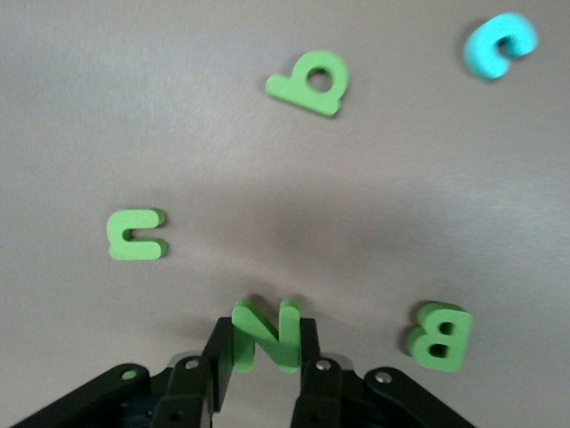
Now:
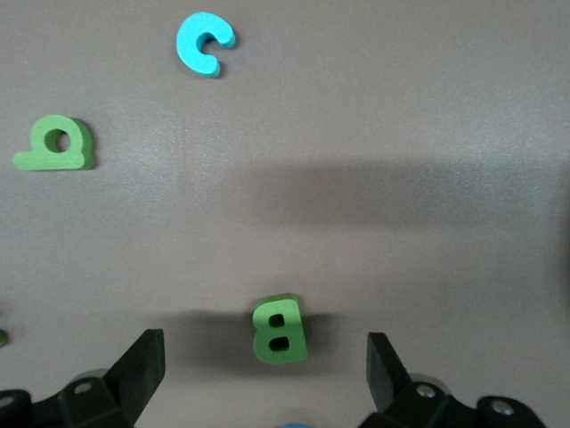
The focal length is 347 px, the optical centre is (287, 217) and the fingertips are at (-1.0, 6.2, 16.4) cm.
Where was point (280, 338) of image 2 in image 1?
[441, 345]
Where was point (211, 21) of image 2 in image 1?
[521, 26]
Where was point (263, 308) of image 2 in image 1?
[439, 312]
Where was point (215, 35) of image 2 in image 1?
[518, 40]
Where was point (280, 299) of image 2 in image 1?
[455, 309]
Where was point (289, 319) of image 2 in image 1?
[459, 331]
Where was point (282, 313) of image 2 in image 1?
[455, 323]
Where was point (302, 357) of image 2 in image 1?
[453, 369]
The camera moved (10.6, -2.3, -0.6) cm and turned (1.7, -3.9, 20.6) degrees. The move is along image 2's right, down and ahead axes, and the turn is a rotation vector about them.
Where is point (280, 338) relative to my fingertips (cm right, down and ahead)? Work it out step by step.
In image 1: (441, 345)
Lens distortion: small
Corrected for the turn = (441, 345) rotated by (-1.7, 3.9, -20.6) degrees = (511, 292)
Shift in x = 511 - 280 = 231 px
Pixels from centre = 511 - 287 = 224 px
Depth = (focal length · move right - pixels from centre · move ahead) / shift = (347 · 10.6 - 224 · (-0.6)) / 231 = (3678.2 - (-134.4)) / 231 = 3812.6 / 231 = 16.5 cm
Right of the camera = (x - centre x) · depth / focal length = (280 - 287) · 16.5 / 347 = -0.3 cm
Down from the camera = (y - centre y) · depth / focal length = (338 - 217) · 16.5 / 347 = 5.8 cm
From the fingertips = (right, down, depth) - fingertips = (-0.3, 5.8, 16.5) - (-1.0, 6.2, 16.4) = (0.7, -0.4, 0.1) cm
If I closed now, would that point be between the fingertips? yes
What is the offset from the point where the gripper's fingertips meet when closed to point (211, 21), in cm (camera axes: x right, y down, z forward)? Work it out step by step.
In image 1: (521, 26)
Lens distortion: small
Corrected for the turn = (521, 26) rotated by (-1.7, 3.9, -20.6) degrees = (467, -44)
Shift in x = 467 - 211 = 256 px
Pixels from centre = 467 - 287 = 180 px
Depth = (focal length · move right - pixels from centre · move ahead) / shift = (347 · 10.6 - 180 · (-0.6)) / 256 = (3678.2 - (-108)) / 256 = 3786.2 / 256 = 14.8 cm
Right of the camera ≈ -3.3 cm
Down from the camera ≈ -8.5 cm
From the fingertips = (right, down, depth) - fingertips = (-3.3, -8.5, 14.8) - (-1.0, 6.2, 16.4) = (-2.3, -14.7, -1.6) cm
If I closed now, would that point be between the fingertips? no
